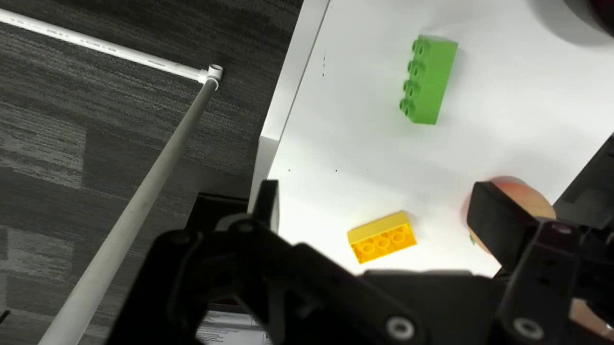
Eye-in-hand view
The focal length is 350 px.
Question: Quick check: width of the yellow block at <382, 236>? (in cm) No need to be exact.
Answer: 4 centimeters

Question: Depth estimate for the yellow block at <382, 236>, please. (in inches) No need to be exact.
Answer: 14 inches

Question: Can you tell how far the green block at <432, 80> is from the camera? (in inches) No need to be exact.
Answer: 10 inches

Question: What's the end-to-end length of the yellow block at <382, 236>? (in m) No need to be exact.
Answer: 0.06 meters

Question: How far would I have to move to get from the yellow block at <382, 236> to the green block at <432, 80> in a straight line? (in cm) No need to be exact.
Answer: 16 centimeters

